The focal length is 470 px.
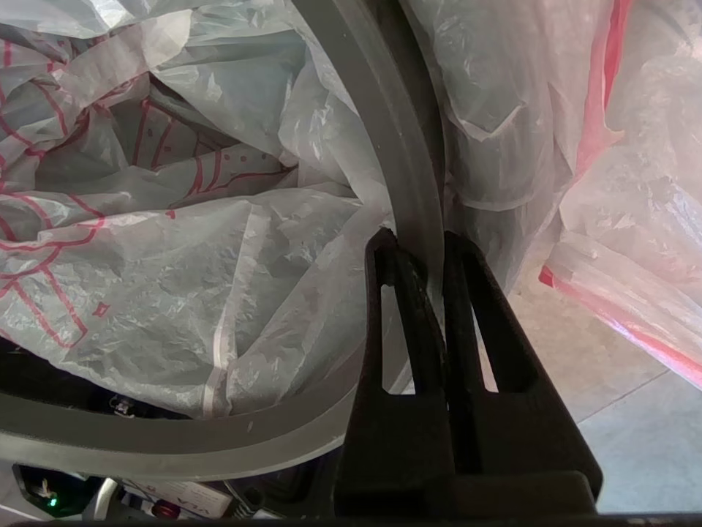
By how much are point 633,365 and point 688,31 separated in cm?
37.1

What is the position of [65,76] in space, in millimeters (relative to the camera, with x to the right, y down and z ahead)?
(-127, -84, 224)

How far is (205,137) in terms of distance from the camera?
0.895 feet

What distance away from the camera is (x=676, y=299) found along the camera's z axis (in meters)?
0.274

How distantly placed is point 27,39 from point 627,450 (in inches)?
28.85

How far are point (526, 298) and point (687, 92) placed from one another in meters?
0.280

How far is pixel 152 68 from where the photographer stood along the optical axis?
0.253 m

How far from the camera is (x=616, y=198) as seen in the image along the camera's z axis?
0.287 meters

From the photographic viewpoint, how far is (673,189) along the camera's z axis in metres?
0.254

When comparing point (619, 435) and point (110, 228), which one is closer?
point (110, 228)

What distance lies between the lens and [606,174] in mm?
285

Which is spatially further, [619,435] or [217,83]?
[619,435]

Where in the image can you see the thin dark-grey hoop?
(393,147)

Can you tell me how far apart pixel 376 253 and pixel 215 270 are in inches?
4.51

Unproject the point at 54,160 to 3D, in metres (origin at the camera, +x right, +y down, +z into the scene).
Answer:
(-0.137, -0.048, 0.233)

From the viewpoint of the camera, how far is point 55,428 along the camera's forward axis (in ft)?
0.678

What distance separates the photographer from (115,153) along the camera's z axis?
0.249m
